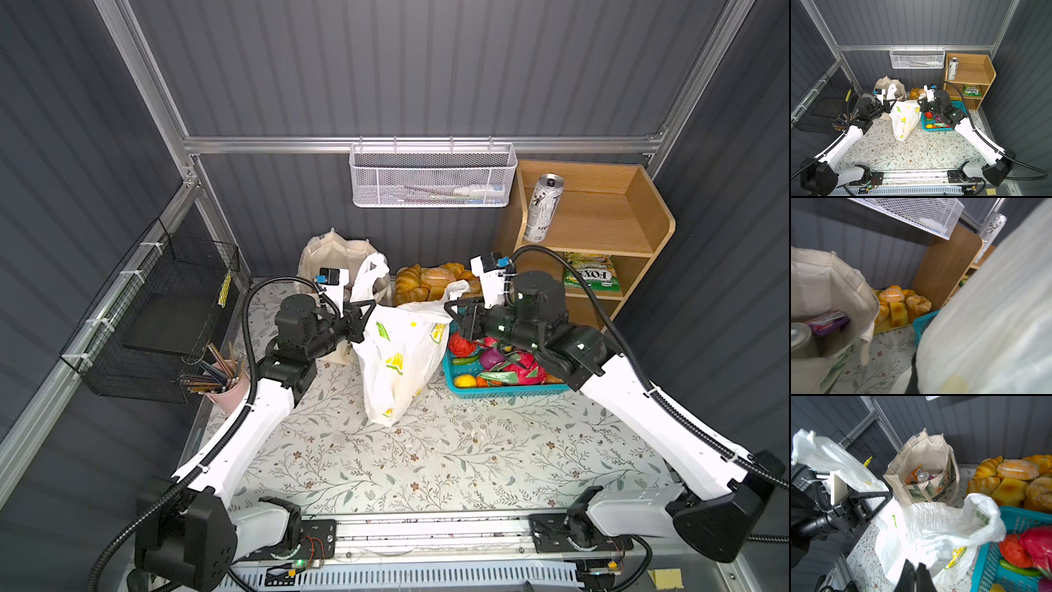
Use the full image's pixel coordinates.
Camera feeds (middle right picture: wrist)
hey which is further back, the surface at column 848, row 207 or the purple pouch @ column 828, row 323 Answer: The surface at column 848, row 207.
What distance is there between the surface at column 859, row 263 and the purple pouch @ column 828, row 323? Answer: Roughly 25.3 cm.
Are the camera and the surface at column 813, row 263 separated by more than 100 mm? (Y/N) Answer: Y.
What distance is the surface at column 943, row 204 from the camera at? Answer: Roughly 32.1 cm.
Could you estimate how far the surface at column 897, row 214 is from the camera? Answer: Roughly 27.5 cm.
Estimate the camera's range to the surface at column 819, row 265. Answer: Roughly 24.1 cm.
